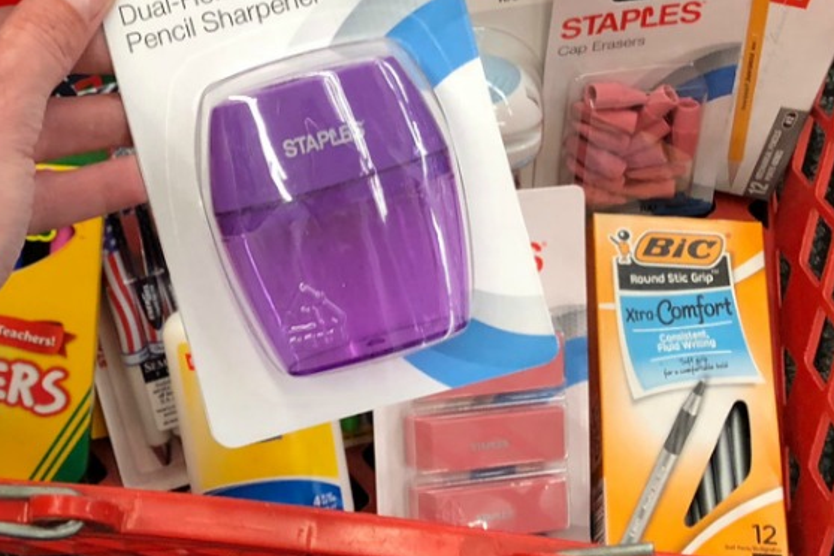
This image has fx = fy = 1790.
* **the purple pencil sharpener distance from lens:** 45.1 cm
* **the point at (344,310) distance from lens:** 45.1 cm
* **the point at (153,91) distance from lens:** 43.1 cm
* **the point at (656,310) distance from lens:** 54.0 cm
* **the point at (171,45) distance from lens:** 42.9 cm
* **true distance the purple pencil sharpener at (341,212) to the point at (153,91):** 5.7 cm
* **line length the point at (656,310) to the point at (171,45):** 18.8 cm
